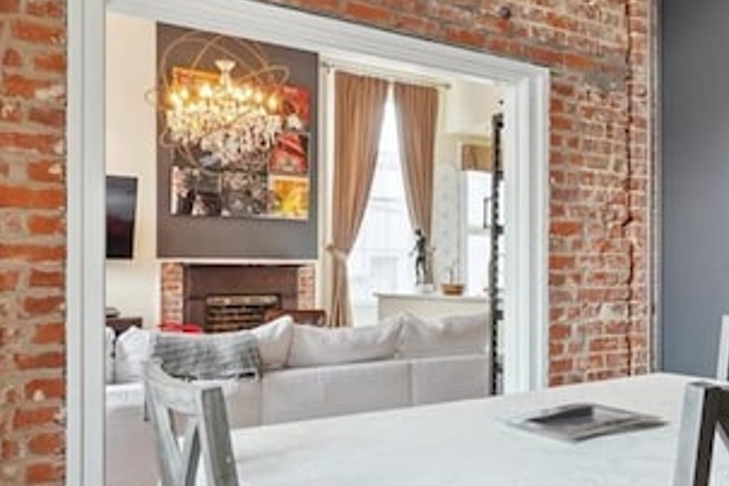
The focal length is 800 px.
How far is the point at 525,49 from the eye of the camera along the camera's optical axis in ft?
12.1

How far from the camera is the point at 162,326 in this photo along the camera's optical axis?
766 centimetres

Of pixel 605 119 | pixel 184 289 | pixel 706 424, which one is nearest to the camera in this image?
pixel 706 424

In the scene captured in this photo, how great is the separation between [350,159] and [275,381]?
4.61 meters

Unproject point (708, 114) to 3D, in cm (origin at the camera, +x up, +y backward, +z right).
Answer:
(64, -379, 171)

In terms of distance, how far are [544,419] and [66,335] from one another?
1.48m

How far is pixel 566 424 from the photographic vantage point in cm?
199

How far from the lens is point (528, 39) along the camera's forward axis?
370 cm

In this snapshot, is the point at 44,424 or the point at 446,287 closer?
the point at 44,424

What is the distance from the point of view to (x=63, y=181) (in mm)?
2614

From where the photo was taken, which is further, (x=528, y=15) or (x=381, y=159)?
(x=381, y=159)

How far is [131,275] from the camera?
7680 millimetres

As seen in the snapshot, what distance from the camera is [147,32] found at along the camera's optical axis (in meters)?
7.78

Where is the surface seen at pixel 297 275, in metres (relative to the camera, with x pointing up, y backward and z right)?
(-0.33, -8.27, -0.64)

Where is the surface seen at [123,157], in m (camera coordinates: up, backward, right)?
(0.77, -7.72, -2.13)

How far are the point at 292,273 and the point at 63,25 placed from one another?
5707 millimetres

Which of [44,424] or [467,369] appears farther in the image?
[467,369]

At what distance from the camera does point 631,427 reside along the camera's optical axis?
1971 mm

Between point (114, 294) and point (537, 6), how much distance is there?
5135 millimetres

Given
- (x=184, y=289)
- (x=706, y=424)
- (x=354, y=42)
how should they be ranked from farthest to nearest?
1. (x=184, y=289)
2. (x=354, y=42)
3. (x=706, y=424)

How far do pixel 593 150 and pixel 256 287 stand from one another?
15.5 feet

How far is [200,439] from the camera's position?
1364 millimetres

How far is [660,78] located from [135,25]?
17.2 ft
